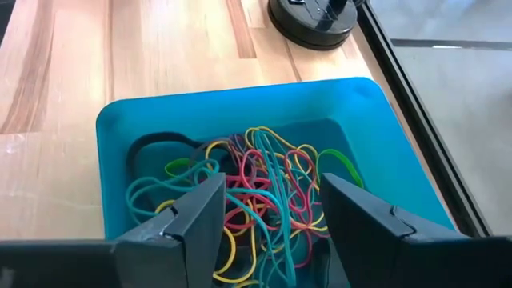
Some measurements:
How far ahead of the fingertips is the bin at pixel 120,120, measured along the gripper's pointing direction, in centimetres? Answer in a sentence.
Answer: In the gripper's forward direction, the gap from the tips to the bin at pixel 120,120 measures 9.9 centimetres.
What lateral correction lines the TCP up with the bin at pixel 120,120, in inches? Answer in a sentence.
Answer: The left/right displacement of the bin at pixel 120,120 relative to the tool tip is 4.5 inches to the left.
